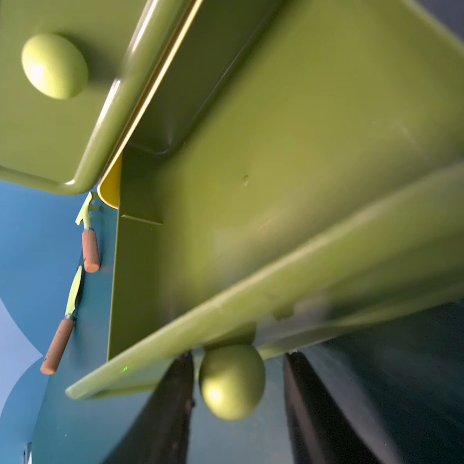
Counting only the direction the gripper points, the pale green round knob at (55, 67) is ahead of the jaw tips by 5.7cm.
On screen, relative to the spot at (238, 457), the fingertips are higher.
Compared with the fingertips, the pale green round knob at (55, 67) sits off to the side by 7.1cm to the left.
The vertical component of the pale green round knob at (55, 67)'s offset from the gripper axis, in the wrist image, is 9.3cm up.
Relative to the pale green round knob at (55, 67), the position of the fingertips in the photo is lower.
